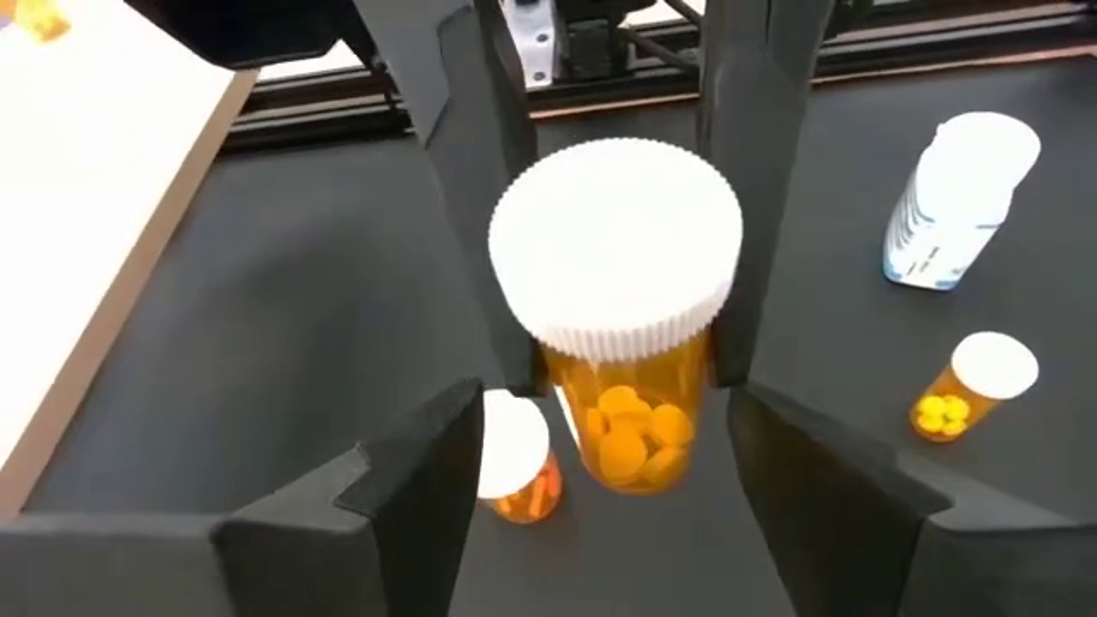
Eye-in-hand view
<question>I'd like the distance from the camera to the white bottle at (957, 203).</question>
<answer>25.9 centimetres</answer>
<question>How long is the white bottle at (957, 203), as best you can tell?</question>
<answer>9.1 centimetres</answer>
